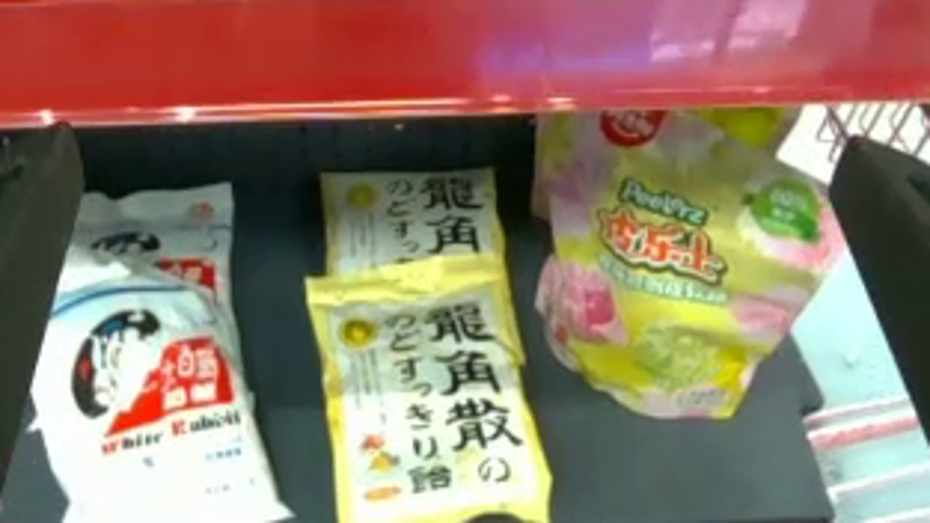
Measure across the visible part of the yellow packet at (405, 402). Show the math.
Actual span ≈ 11.7 cm
Edge pixels: (327, 416), (521, 384)
Span in the image = sqrt((521 - 327)^2 + (416 - 384)^2) = 197 px
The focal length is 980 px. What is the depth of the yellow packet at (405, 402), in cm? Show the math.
Depth = focal length * actual span / span in the image = 980 * 11.7 / 197 = 58.2 cm
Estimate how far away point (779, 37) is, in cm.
26.7
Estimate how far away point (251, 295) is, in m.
0.65
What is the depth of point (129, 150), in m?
0.69
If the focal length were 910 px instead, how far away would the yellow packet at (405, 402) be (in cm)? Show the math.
Depth = focal length * actual span / span in the image = 910 * 11.7 / 197 = 54.0 cm
